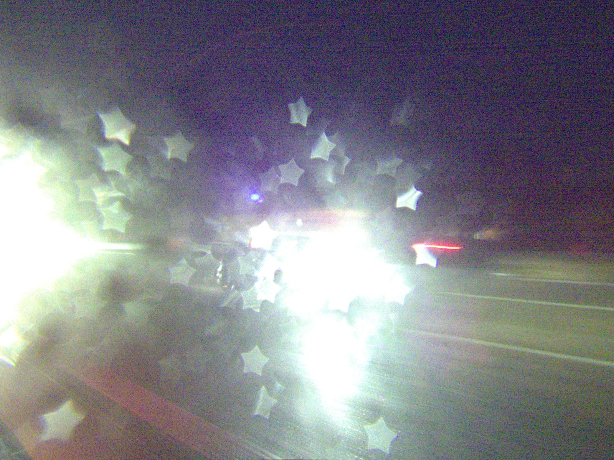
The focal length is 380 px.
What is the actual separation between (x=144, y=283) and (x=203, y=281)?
3004 mm

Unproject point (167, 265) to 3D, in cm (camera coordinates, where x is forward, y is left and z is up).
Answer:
(1880, 698, -171)

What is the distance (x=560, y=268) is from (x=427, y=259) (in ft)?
13.4

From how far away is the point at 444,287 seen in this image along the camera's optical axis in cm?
979

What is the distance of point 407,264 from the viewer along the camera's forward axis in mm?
14785

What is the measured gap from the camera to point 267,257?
9263 millimetres

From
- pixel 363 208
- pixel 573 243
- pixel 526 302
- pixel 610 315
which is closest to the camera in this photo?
pixel 610 315

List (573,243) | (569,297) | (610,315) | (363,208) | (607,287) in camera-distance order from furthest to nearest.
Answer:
(363,208)
(573,243)
(607,287)
(569,297)
(610,315)

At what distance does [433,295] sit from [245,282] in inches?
171

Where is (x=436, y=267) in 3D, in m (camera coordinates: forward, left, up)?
(14.04, -4.66, -1.33)

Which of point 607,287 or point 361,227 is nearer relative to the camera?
point 607,287

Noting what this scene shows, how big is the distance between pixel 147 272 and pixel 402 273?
9.69 metres

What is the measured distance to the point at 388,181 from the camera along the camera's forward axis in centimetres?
7191

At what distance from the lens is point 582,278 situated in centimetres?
1139

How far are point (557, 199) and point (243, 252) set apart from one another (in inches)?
1932

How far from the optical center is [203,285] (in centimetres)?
1088

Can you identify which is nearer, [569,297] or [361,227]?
[569,297]

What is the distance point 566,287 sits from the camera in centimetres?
997

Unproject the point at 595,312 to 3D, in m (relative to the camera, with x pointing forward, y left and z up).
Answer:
(6.86, -4.99, -1.40)

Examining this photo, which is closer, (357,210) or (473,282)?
(473,282)

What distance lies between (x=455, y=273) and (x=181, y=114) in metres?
13.3

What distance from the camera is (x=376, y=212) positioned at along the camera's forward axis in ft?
102

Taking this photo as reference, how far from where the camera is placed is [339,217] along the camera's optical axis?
31.9 m
